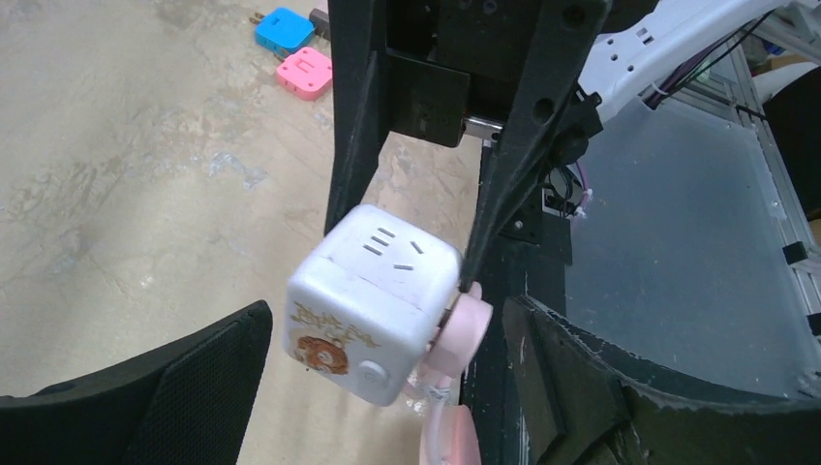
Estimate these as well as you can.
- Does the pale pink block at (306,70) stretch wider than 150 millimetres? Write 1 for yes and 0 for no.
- 0
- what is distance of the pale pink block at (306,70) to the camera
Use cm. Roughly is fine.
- 49 centimetres
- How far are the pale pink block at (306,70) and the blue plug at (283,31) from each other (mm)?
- 66 millimetres
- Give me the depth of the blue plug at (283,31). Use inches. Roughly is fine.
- 20 inches
